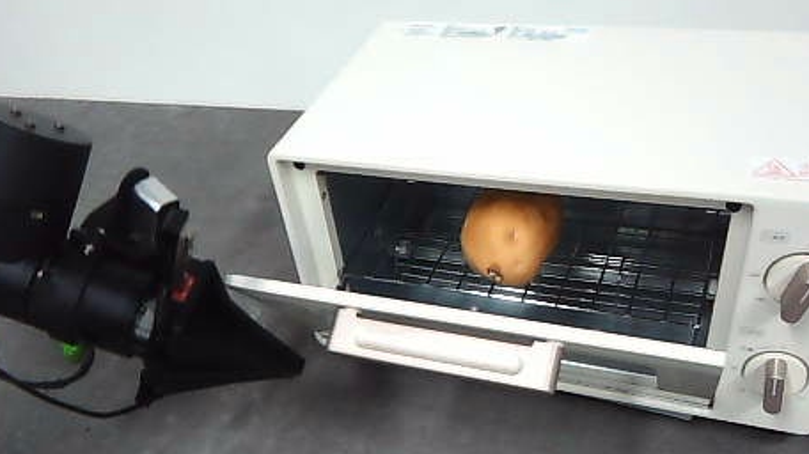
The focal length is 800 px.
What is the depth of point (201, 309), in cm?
47.6
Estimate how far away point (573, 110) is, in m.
0.505
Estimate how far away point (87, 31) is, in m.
1.008
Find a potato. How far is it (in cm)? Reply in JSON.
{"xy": [511, 229], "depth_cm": 50.7}
